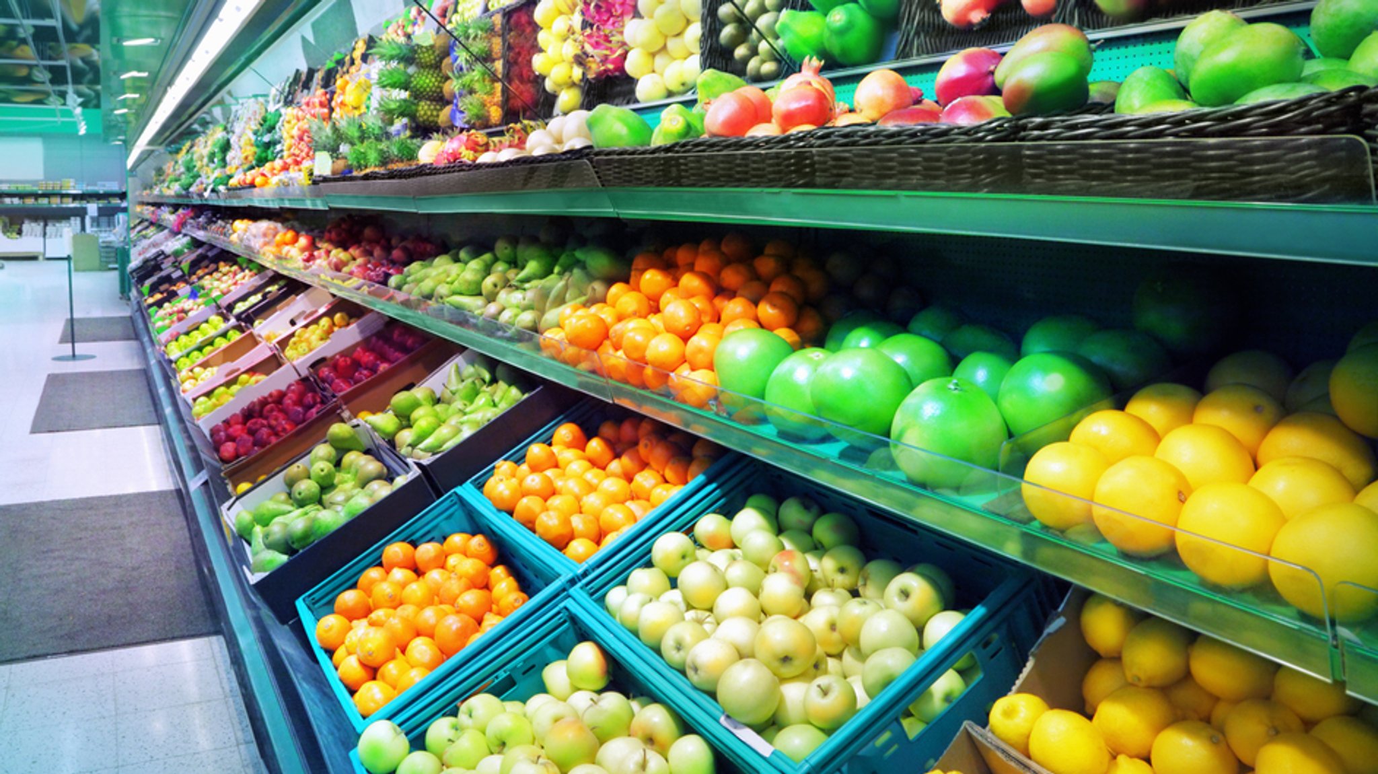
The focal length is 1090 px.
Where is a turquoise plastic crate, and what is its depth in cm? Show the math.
Location: (616, 547)
Edge pixels: (467, 500), (737, 464)
Apparent size = √((737 - 467)² + (500 - 464)²) = 272 px
Real size ≈ 47.1 cm
Distance = focal length × real size / apparent size = 1090 × 47.1 / 272 = 188.7 cm
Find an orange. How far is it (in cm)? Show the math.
Location: (1206, 455)
Edge pixels: (1159, 442), (1253, 467)
Apparent size = √((1253 - 1159)² + (467 - 442)²) = 97 px
Real size ≈ 9.3 cm
Distance = focal length × real size / apparent size = 1090 × 9.3 / 97 = 104.5 cm
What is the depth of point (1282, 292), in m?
1.323
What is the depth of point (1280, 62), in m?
1.036
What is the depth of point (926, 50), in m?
1.730
